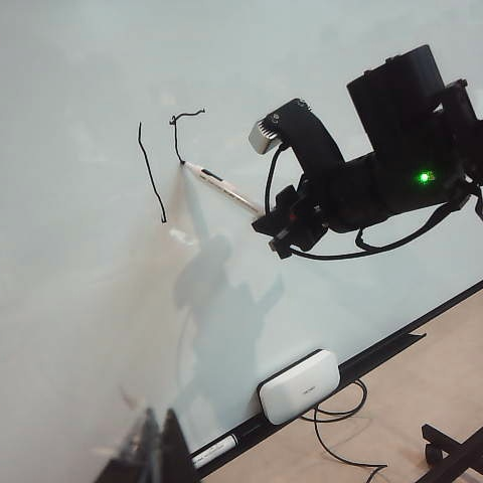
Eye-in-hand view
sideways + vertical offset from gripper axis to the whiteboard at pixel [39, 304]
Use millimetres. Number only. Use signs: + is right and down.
[-168, 217]

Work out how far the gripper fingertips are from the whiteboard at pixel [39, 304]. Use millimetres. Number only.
431

